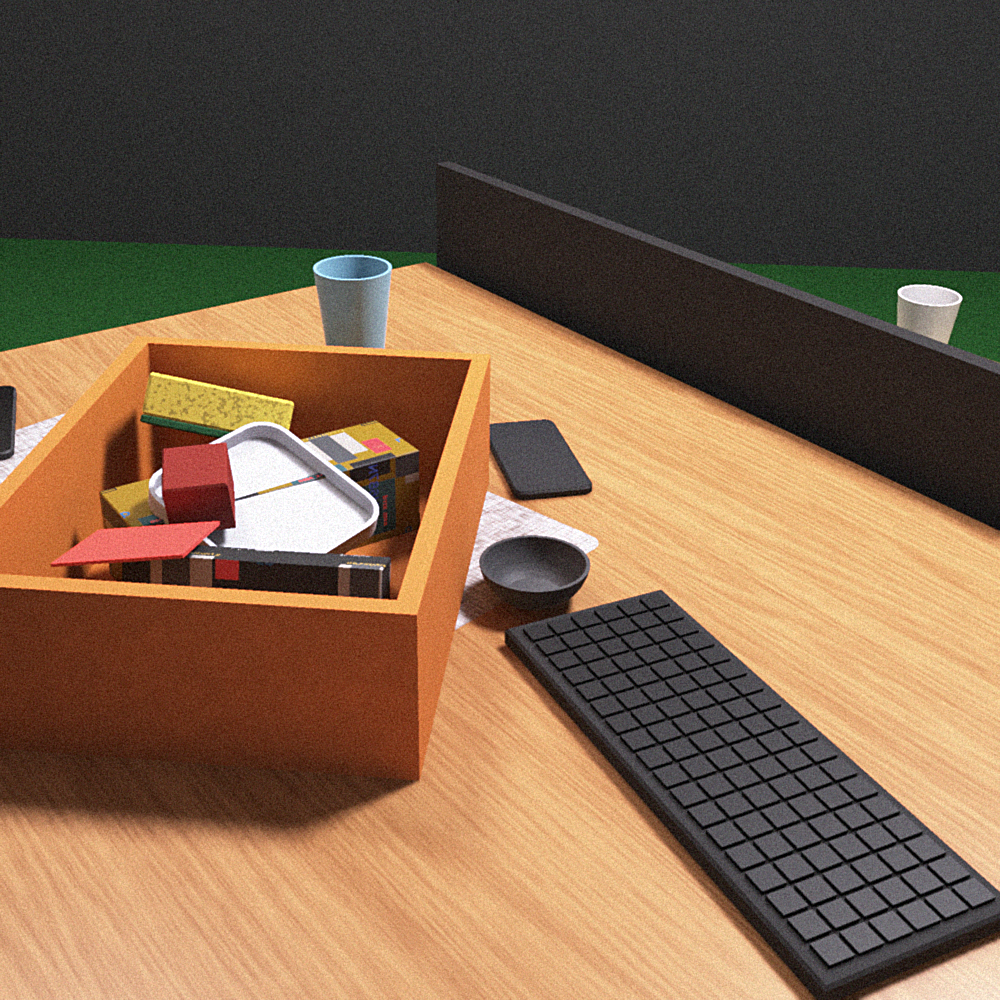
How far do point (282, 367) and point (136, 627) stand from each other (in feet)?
1.267

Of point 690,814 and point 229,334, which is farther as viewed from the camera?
point 229,334

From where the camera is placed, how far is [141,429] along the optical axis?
113.8cm

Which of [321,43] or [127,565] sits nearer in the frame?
[127,565]

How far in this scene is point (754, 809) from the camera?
2.609 ft

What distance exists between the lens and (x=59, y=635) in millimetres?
810

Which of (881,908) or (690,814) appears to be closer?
(881,908)

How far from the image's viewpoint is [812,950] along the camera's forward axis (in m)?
0.699

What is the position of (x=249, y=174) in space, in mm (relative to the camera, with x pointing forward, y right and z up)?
(4591, -841, 1093)

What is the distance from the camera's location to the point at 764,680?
3.062 ft

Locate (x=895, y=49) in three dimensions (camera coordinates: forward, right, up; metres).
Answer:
(4.276, 1.237, 1.409)

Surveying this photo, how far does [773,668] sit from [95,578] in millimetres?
505

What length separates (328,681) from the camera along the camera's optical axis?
0.806m

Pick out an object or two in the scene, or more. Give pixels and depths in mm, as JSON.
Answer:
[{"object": "tile", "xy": [137, 544], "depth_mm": 879}, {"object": "cup", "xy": [353, 300], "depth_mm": 1335}]

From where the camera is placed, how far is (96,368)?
140.1cm

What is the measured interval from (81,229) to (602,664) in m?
4.222

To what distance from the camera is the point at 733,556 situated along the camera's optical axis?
1082 millimetres

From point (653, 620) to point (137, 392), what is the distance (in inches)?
18.46
